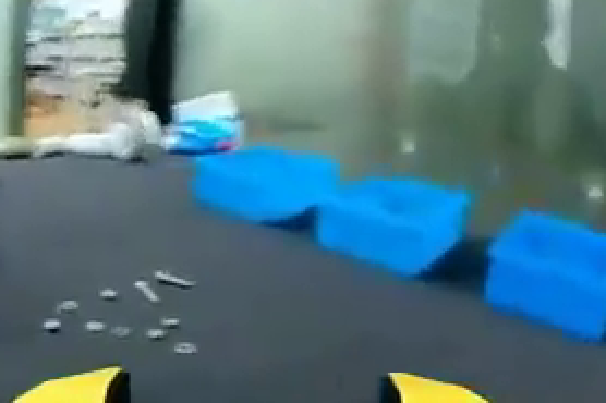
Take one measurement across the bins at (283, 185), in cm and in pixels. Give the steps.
Physical span ~ 18.0 cm
Edges: (195, 185), (336, 185)
Span in pixels = 336 - 195 = 141 px
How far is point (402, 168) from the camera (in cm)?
68.5
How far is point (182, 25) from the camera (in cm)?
99.1
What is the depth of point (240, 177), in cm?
50.6
